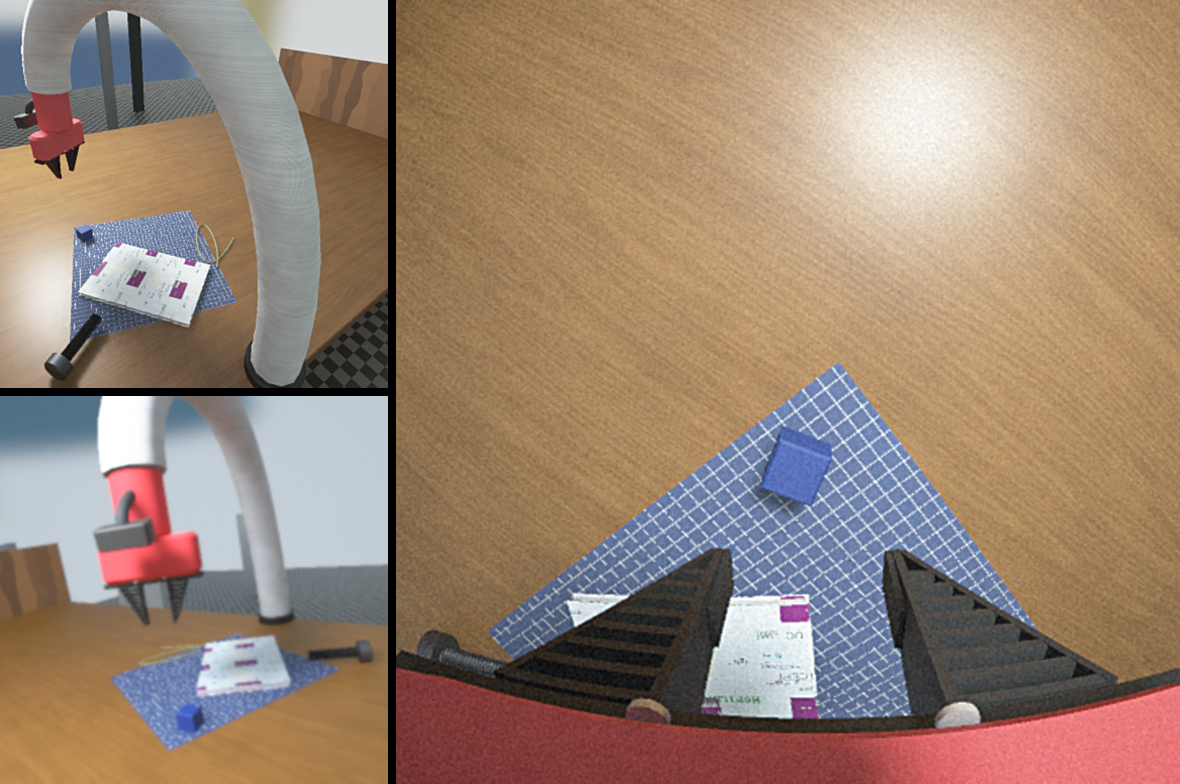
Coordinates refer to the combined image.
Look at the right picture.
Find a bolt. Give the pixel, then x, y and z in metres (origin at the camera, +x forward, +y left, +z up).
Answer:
[448, 654], at (0.286, 0.248, -0.188)

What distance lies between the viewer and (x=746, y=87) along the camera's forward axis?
0.757 ft

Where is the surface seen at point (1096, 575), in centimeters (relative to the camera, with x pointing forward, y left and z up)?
(27.3, -19.4, -11.7)

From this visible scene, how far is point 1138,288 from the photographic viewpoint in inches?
9.41

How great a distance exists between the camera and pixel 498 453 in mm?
275

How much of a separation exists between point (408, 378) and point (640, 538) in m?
0.18

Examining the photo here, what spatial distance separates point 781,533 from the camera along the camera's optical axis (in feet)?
0.90

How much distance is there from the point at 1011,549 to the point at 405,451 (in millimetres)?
389

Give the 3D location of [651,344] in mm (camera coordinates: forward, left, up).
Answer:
(258, 70, 24)

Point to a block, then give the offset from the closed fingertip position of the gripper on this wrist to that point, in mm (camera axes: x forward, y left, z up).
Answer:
(796,466), offset (134, 0, 3)

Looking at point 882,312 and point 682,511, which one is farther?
point 682,511

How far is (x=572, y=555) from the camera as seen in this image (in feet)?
0.94

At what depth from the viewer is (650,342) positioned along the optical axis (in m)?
0.26

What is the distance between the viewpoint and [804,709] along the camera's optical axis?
0.29m

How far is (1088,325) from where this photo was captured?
0.24 metres

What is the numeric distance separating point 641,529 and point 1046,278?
25.9cm

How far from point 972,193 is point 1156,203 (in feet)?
0.38
